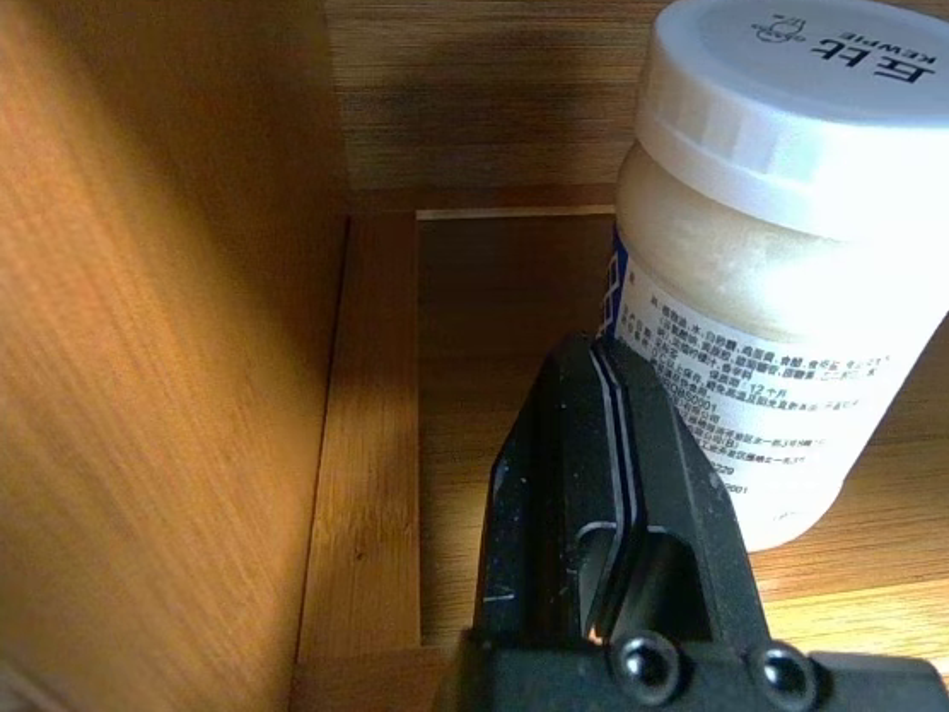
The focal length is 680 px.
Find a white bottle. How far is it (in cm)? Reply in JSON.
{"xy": [825, 157], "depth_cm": 7.3}
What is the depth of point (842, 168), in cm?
7.3
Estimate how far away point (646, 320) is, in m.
0.10
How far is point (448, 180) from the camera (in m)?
0.24
